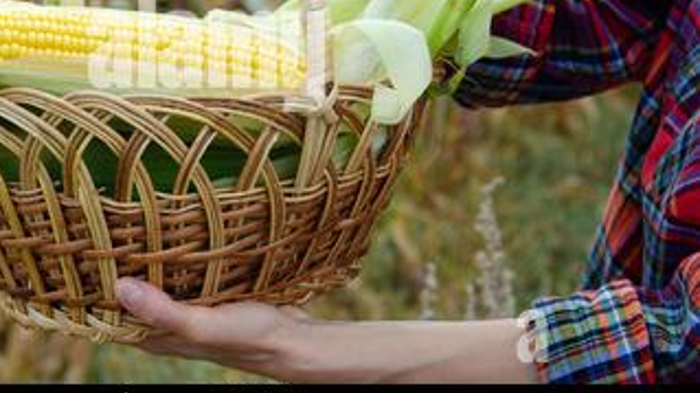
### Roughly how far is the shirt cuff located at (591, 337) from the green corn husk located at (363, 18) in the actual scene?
0.22 meters.

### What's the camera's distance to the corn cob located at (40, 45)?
1.21 meters.

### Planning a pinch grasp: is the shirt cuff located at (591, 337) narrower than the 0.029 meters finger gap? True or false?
False.

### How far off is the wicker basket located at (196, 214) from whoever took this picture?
1.20 meters.

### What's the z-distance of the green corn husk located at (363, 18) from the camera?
1.27 meters.

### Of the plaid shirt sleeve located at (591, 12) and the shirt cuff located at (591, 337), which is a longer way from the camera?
The plaid shirt sleeve.

